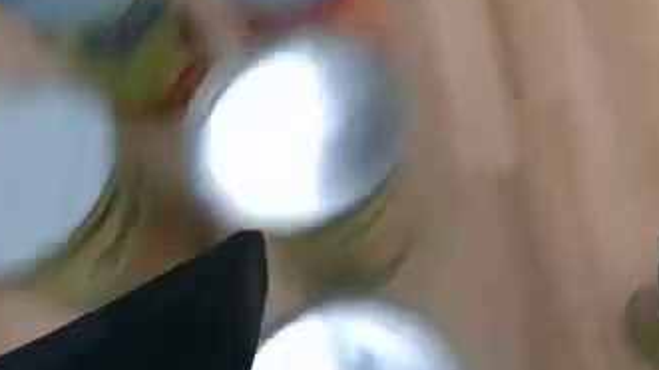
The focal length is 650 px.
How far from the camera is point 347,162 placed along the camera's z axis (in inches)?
7.76

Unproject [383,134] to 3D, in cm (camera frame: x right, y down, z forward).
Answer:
(1.7, -1.6, 19.8)

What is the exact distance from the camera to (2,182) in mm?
214

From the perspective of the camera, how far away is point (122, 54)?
0.909 feet

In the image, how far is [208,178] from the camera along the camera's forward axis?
0.665 ft

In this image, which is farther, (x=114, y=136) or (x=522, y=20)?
(x=522, y=20)

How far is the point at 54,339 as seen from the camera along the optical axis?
73mm

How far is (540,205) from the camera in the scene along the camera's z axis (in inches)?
16.71

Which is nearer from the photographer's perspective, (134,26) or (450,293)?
(134,26)

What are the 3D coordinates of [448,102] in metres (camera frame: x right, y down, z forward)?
(0.088, -0.060, 0.463)

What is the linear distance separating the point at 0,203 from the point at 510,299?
298 mm

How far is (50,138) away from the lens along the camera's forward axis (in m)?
0.217

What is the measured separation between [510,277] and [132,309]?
362 millimetres

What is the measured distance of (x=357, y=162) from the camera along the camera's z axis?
197 millimetres

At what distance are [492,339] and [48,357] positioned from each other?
1.197ft

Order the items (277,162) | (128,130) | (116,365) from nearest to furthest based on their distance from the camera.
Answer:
(116,365) < (277,162) < (128,130)

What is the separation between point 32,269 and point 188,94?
146mm

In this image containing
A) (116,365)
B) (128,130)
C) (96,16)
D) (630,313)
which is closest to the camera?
(116,365)

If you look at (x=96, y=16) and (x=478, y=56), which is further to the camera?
(x=478, y=56)

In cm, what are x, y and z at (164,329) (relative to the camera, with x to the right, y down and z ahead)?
(-1.8, 1.6, 7.5)

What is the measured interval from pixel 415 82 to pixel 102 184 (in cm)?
30.4

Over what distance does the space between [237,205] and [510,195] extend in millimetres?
277

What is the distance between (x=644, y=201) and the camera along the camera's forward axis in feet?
1.356
